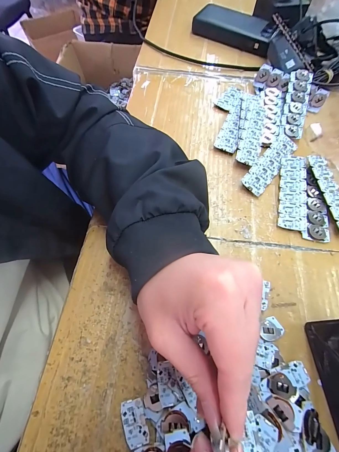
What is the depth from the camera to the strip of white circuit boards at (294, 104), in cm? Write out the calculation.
Edge pixels: (303, 69), (289, 137)
Real span parallel to the image plane ~ 9.9 cm
Span in pixels = sqrt((303 - 289)**2 + (137 - 69)**2) = 69 px
Focal length ~ 220 px
Distance = focal length * real span / span in pixels = 220 * 9.9 / 69 = 31.6 cm
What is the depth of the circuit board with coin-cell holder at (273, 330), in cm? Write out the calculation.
Edge pixels: (262, 320), (277, 339)
Real span parallel to the image plane ~ 2.2 cm
Span in pixels = sqrt((277 - 262)**2 + (339 - 320)**2) = 24 px
Distance = focal length * real span / span in pixels = 220 * 2.2 / 24 = 20.2 cm
